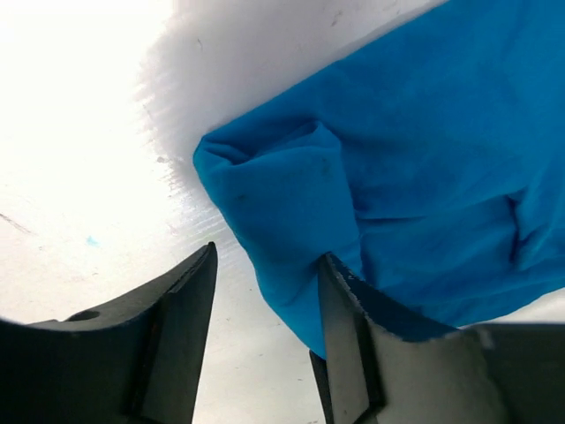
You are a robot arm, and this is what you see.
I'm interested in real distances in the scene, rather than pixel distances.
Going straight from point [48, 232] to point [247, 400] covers 20.8 cm.
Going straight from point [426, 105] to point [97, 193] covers 14.6 cm.
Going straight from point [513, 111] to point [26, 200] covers 21.4 cm.
